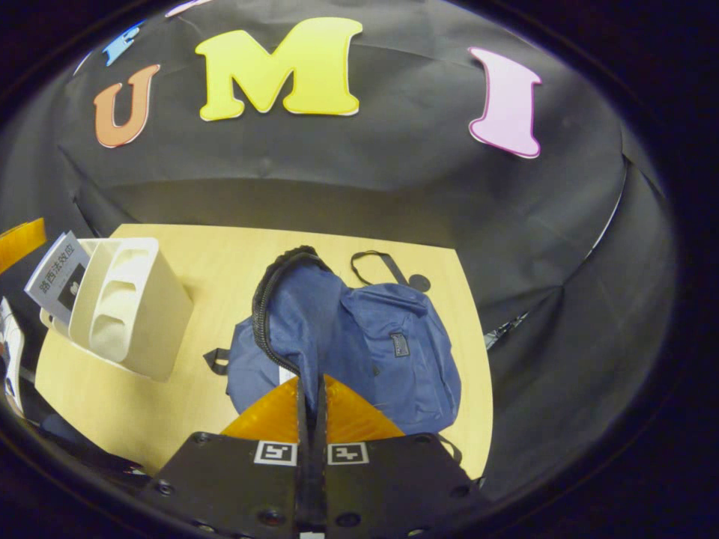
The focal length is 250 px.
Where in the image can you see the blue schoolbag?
(374, 345)

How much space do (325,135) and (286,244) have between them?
0.308 m

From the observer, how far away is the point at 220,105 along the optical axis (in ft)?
1.097

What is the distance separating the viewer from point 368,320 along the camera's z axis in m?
0.415

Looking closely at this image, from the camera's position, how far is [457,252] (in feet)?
2.119

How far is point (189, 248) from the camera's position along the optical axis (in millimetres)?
513

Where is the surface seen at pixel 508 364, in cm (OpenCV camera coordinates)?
(66.0, 43.5, 80.9)

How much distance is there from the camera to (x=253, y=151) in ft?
1.395

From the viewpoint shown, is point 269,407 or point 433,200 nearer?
point 269,407

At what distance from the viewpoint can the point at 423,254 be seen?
620mm

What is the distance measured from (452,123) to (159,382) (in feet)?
2.517

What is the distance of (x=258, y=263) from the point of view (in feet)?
1.692

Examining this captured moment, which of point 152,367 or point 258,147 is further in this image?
point 258,147

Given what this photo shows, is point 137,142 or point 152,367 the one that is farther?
point 137,142

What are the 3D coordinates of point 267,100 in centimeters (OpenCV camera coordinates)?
(-15.8, -38.6, 34.2)

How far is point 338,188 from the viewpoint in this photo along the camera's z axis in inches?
19.17

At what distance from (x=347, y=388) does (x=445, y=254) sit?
0.583m

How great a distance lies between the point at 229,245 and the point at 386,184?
0.411 m
